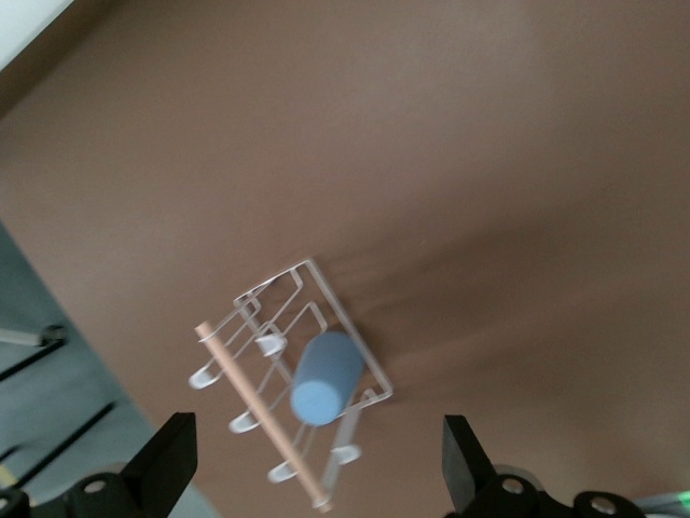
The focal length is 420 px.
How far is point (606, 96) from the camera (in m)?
0.42
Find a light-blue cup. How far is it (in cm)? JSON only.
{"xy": [331, 362], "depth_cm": 47.7}
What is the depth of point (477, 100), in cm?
44.6
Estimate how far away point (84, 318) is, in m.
0.68
